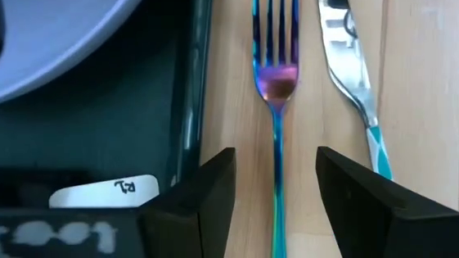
[request] Relative to the gripper's current aim, how far over and up or down is the white label seen at column 105, row 188? I need it in cm.
[reply] Left 8.5 cm, down 2.6 cm
[request] Exercise: find the lateral displacement from the fingertips to the teal patterned handle seen at column 379, row 151. I need it in cm.
[reply] Right 5.4 cm
[request] Does the TCP fall short of the teal patterned handle seen at column 379, row 151 after 1 cm along its heading? (yes/no)
[reply] Yes
[request] Given the wrist camera frame, should the end effector be moved up or down to point directly at the iridescent fork seen at column 276, row 78?
[reply] Up
[request] Advance the TCP 4 cm along its approach direction: would it remain short of the white label seen at column 105, row 188? (yes/no)
[reply] No
